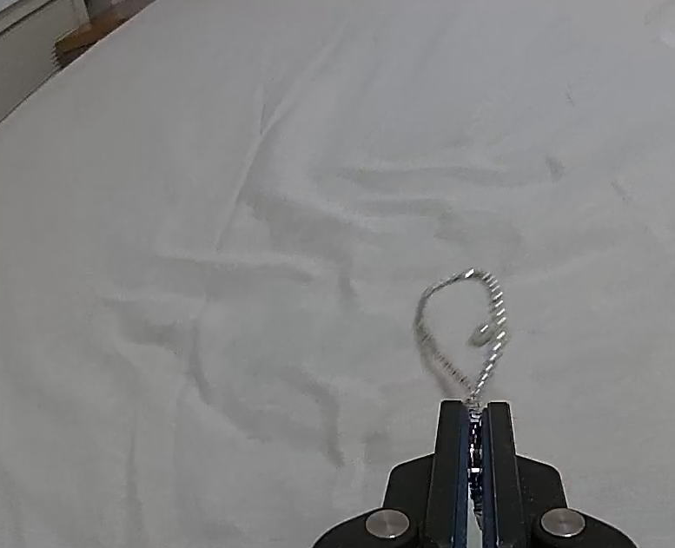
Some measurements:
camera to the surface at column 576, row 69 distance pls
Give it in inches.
about 16.2 in

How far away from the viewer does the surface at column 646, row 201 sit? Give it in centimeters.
about 26.7 cm

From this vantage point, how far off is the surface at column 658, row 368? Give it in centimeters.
about 19.2 cm

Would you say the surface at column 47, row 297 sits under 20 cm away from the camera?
no

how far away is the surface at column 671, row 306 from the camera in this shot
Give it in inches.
about 8.4 in

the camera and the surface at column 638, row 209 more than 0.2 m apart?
yes

